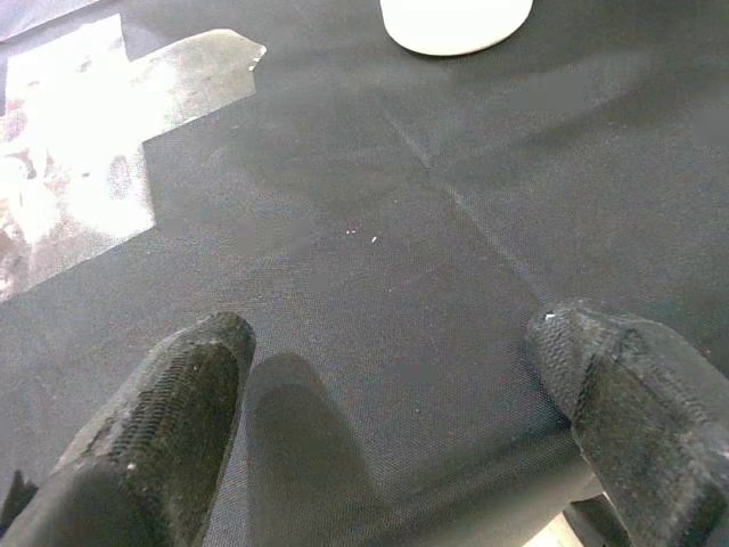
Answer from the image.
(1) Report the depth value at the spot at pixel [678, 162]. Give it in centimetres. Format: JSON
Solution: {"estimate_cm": 12.7}
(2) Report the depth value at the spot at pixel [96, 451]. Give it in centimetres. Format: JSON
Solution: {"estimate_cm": 5.8}
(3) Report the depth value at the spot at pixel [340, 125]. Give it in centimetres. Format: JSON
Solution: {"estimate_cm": 16.4}
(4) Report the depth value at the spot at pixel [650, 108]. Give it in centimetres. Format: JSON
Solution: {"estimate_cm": 13.8}
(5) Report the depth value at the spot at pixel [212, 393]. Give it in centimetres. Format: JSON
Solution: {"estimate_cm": 7.7}
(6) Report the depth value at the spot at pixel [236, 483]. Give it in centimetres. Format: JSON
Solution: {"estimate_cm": 10.3}
